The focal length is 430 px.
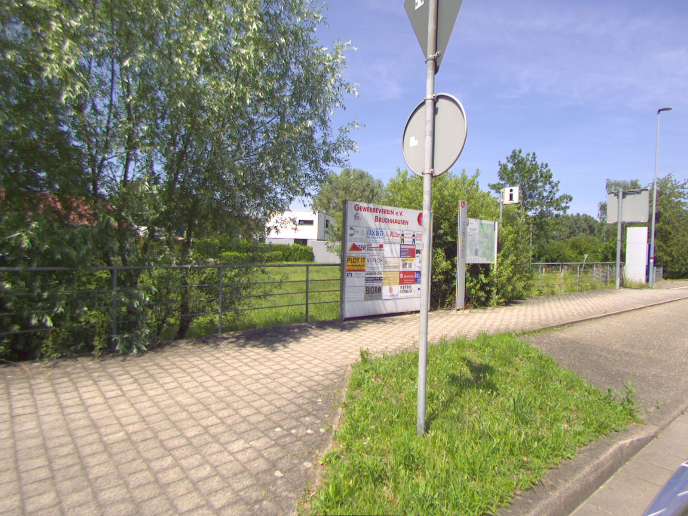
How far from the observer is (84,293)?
5.43 m

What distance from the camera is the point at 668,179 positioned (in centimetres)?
3763

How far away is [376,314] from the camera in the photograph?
8.41 meters

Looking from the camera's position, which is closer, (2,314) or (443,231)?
(2,314)

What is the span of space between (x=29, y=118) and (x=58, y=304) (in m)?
2.08

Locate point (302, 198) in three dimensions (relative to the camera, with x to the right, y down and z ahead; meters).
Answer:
(-0.78, -1.11, 8.22)

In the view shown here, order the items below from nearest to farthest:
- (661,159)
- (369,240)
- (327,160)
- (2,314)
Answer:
(2,314), (327,160), (369,240), (661,159)

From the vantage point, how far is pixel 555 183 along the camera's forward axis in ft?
152

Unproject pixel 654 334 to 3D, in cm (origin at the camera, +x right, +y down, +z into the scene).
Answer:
(577, 137, 783)

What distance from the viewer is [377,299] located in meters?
8.20

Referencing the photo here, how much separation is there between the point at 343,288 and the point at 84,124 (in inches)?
177

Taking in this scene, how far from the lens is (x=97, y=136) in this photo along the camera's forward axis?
6253mm

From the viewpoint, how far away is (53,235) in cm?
491

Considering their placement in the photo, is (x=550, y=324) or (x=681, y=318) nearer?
(x=550, y=324)

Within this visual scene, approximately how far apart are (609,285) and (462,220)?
1051 centimetres

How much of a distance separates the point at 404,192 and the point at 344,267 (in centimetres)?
352

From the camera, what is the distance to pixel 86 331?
5.36m

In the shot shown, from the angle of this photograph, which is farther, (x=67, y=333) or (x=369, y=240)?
(x=369, y=240)

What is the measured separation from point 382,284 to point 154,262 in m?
4.09

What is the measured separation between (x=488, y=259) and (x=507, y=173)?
40694 mm

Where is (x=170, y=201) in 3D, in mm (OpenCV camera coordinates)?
(-2525, -793, 6289)

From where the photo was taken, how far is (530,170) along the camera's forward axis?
46892 millimetres

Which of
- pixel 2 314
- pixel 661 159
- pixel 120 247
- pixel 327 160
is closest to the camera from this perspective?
pixel 2 314
